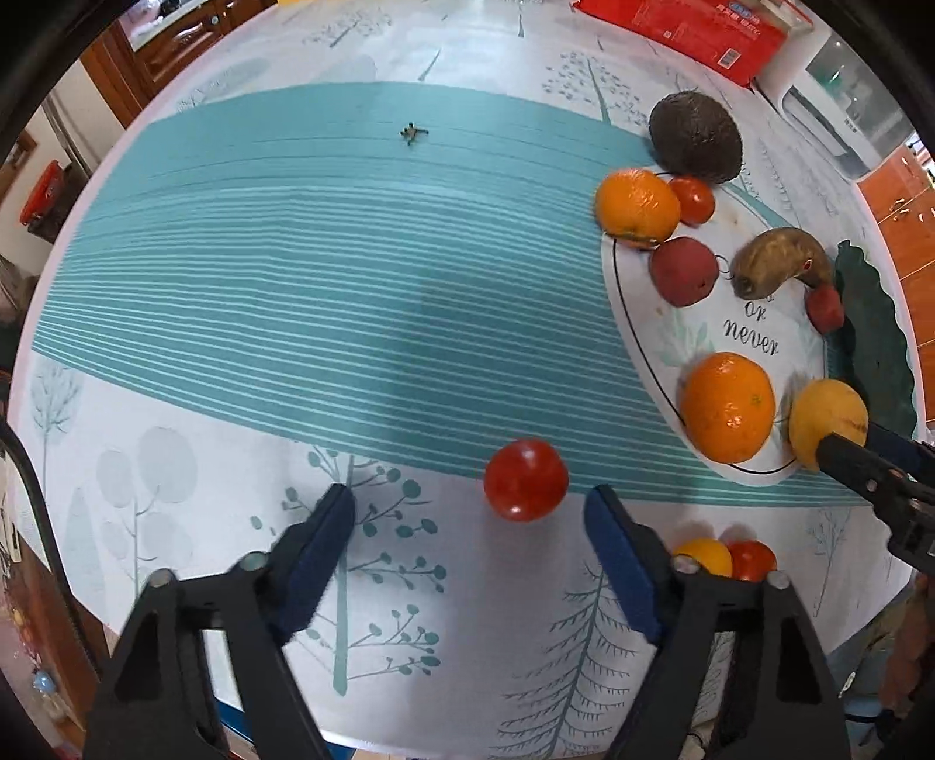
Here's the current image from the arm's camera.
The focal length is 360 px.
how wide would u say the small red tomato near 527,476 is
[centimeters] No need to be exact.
3 centimeters
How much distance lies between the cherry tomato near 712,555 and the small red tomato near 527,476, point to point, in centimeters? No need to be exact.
9 centimeters
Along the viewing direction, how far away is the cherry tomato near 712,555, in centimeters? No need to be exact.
11 centimeters
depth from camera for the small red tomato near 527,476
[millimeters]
109 millimeters
